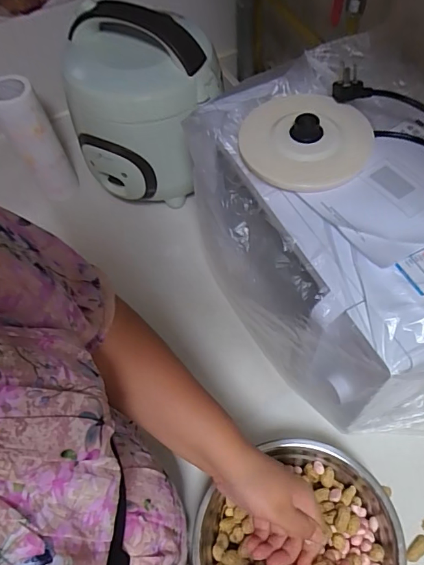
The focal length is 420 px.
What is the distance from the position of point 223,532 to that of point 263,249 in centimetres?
33.2

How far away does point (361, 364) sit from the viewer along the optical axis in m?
0.404

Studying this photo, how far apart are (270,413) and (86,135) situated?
502mm

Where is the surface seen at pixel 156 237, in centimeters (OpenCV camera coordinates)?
(-10.4, -8.0, 84.1)

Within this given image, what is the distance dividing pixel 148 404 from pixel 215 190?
9.86 inches

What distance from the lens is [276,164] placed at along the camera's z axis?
48.1 centimetres

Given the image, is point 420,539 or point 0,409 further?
point 420,539

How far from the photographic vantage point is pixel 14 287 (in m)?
0.273

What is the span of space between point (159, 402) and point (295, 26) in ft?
2.261

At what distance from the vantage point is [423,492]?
516 millimetres

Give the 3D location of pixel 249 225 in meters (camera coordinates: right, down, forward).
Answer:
(0.043, -0.060, 0.482)

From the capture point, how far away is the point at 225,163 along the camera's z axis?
51.7 cm

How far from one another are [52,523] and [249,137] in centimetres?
43.7

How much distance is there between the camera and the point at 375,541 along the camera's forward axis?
436 millimetres

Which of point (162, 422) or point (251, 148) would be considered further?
point (251, 148)

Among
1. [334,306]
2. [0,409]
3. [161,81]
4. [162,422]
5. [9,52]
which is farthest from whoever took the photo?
[9,52]

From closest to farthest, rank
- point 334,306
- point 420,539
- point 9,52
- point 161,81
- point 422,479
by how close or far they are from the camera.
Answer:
point 334,306 < point 420,539 < point 422,479 < point 161,81 < point 9,52

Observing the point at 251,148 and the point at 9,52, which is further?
the point at 9,52

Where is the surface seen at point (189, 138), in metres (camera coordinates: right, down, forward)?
(-0.024, -0.162, 0.524)

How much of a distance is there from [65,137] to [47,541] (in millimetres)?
815

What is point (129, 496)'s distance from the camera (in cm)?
36.6

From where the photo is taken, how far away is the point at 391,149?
50.6 cm

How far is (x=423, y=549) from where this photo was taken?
0.465 m
